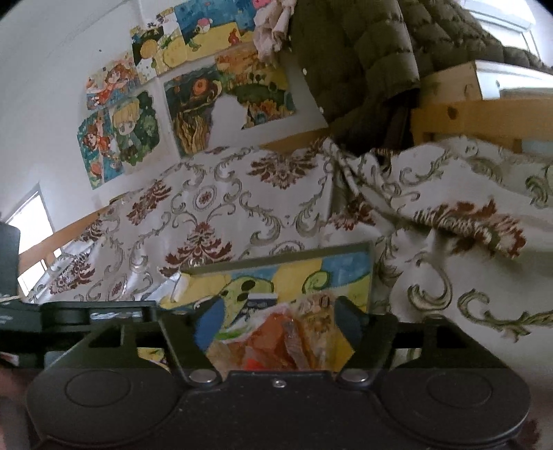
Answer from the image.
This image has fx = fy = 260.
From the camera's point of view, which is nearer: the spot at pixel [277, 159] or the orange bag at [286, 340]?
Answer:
orange bag at [286, 340]
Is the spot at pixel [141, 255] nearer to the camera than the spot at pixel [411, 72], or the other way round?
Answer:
spot at pixel [411, 72]
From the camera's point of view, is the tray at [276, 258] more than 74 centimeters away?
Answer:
no
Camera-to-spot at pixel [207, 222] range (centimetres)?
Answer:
56.4
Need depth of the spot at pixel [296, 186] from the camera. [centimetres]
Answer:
56.0
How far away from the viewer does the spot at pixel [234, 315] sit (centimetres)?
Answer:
32.6
